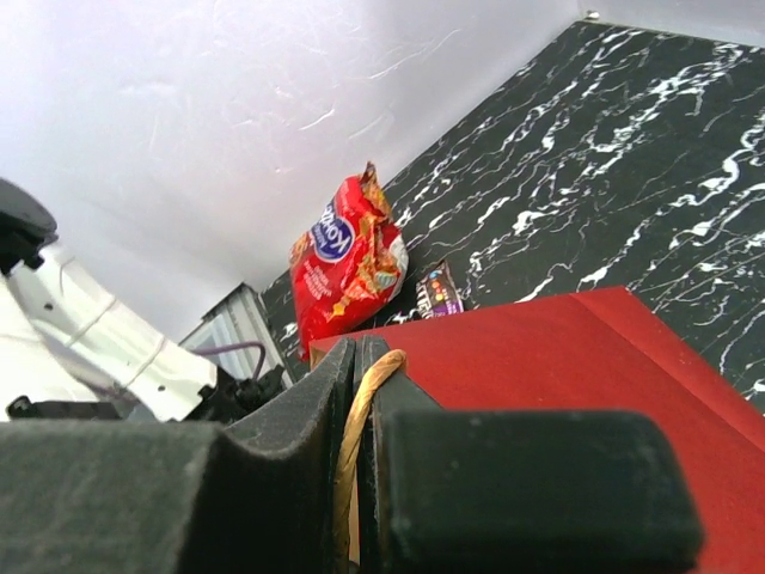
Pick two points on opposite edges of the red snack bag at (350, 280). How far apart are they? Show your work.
Real span ≈ 13.9 cm
Edge pixels: (314, 226), (373, 313)
Span in pixels = √((373 − 314)² + (313 − 226)²) = 105 px
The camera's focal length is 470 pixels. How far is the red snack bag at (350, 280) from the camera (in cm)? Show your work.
Depth = focal length × real span / span in pixels = 470 × 13.9 / 105 = 62.2 cm
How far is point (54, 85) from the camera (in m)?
0.54
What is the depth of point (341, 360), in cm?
11.5
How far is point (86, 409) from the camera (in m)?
0.28
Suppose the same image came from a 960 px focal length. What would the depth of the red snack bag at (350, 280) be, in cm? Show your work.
Depth = focal length × real span / span in pixels = 960 × 13.9 / 105 = 127.1 cm
